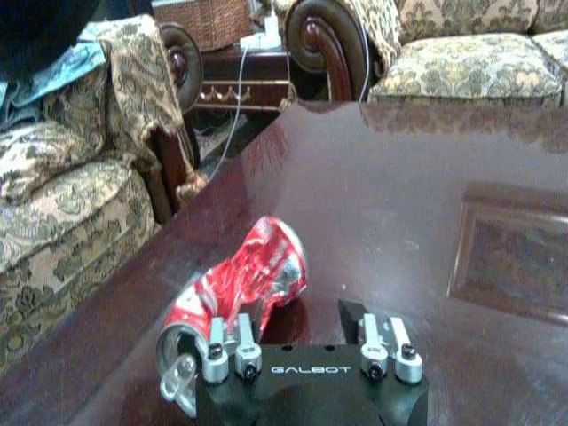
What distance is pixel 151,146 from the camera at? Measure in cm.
78.6 cm.

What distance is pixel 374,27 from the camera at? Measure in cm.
105.7 cm.

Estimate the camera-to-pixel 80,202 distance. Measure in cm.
62.2 cm.

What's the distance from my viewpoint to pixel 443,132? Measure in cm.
46.5 cm.

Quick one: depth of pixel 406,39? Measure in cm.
134.8 cm.

